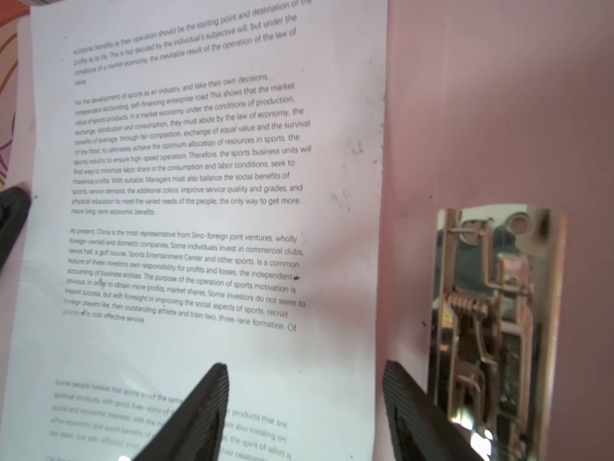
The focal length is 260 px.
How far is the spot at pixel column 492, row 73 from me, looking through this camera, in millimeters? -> 90
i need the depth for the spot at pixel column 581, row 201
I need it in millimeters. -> 77
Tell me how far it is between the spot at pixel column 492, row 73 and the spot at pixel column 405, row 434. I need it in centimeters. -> 11
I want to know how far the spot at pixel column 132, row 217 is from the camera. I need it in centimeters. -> 14
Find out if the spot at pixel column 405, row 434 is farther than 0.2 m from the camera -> no
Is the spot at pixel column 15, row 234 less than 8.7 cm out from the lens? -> no
